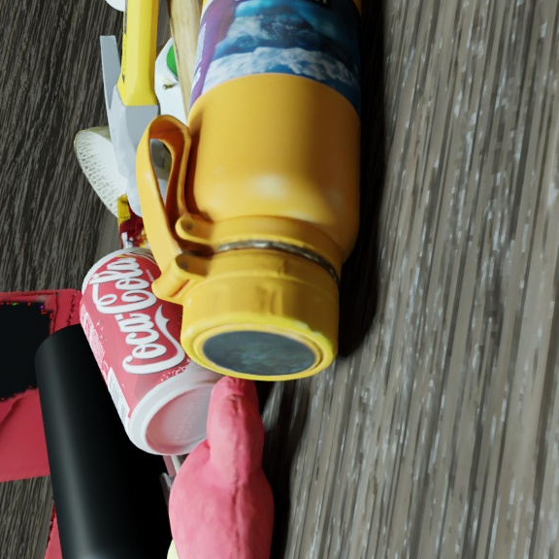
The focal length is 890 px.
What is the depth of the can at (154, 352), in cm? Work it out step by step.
Edges: (95, 263), (197, 445)
Actual span ≈ 11.0 cm
Span in pixels = sqrt((197 - 95)^2 + (445 - 263)^2) = 209 px
Distance from the camera = focal length * actual span / span in pixels = 890 * 11.0 / 209 = 46.8 cm
